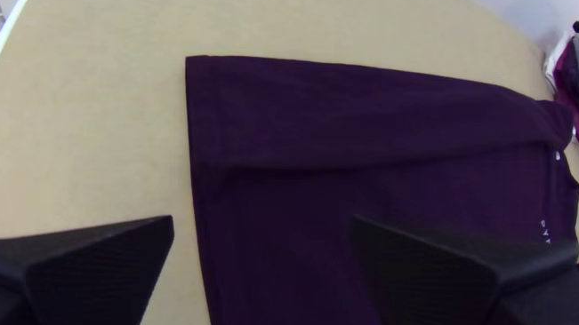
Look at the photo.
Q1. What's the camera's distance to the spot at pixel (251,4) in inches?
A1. The image puts the spot at pixel (251,4) at a depth of 11.2 inches.

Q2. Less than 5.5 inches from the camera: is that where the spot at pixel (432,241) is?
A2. yes

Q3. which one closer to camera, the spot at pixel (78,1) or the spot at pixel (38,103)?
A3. Of the spot at pixel (78,1) and the spot at pixel (38,103), the lower depth value goes to the spot at pixel (38,103).

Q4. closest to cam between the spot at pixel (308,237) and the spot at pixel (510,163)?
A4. Checking the spot at pixel (308,237) against the spot at pixel (510,163), the one with less depth is the spot at pixel (308,237).

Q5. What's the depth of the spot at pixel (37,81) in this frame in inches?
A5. Looking through the camera, the spot at pixel (37,81) is about 7.7 inches away.

